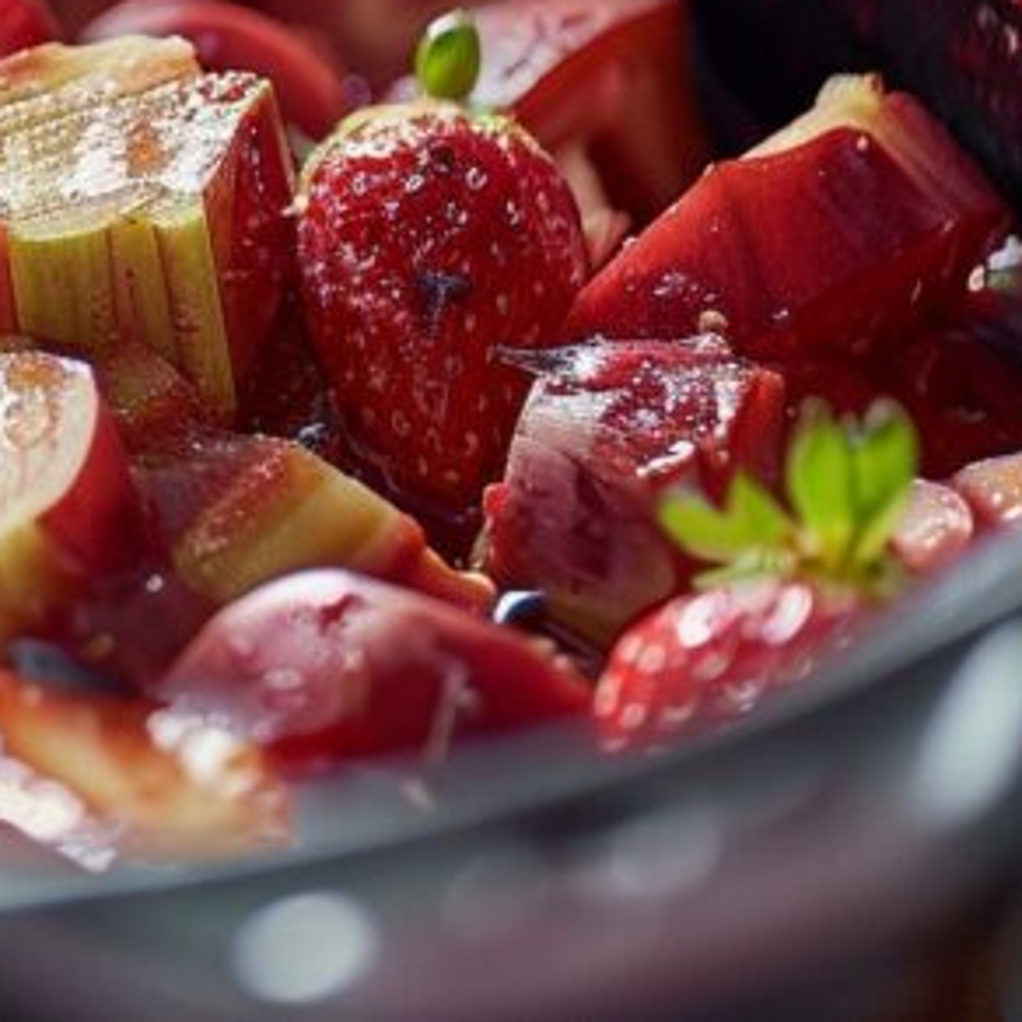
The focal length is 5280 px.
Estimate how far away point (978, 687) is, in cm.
32.3
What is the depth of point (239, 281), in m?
0.418
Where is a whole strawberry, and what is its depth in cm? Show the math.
Position in the image: (435, 285)
Edge pixels: (425, 54), (432, 505)
Span in pixels = √((432 - 425)² + (505 - 54)²) = 451 px
Actual span ≈ 3.5 cm
Distance from the camera = focal length × actual span / span in pixels = 5280 × 3.5 / 451 = 41.0 cm
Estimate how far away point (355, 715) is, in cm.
36.3
